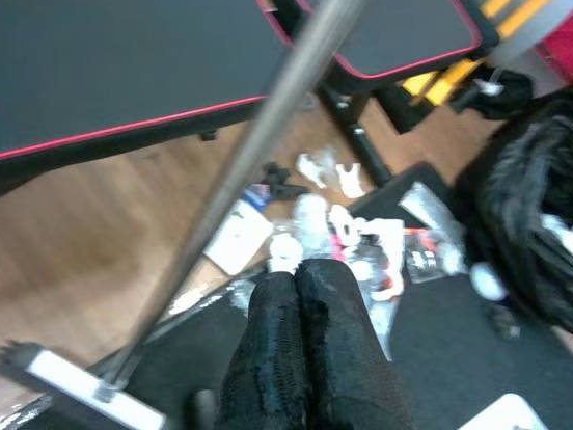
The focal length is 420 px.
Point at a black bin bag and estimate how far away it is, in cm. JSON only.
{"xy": [538, 167], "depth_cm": 88.2}
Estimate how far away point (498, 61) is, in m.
1.148
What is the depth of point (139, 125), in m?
0.322
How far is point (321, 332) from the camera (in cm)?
7.1
